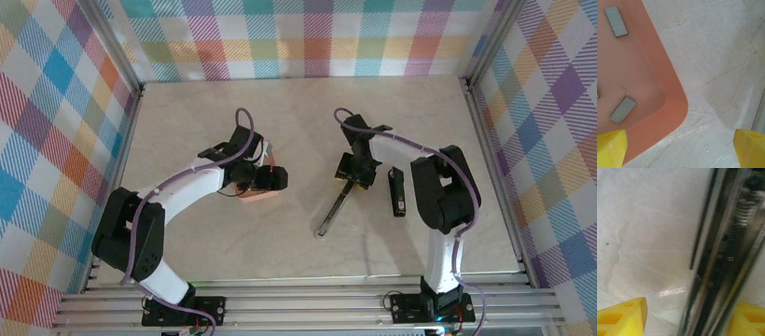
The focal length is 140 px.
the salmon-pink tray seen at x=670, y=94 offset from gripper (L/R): left by 0.4 inches
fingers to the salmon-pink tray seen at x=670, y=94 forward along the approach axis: 2.5 inches
